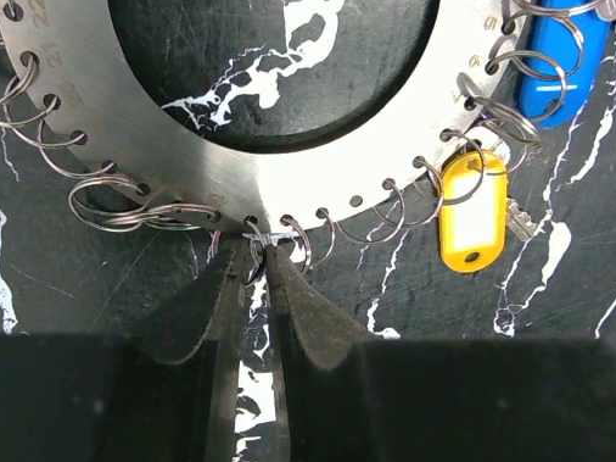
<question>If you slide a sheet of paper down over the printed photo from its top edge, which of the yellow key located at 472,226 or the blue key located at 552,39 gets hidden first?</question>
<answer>The blue key.</answer>
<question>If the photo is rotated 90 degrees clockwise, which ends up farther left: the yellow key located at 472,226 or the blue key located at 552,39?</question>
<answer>The yellow key.</answer>
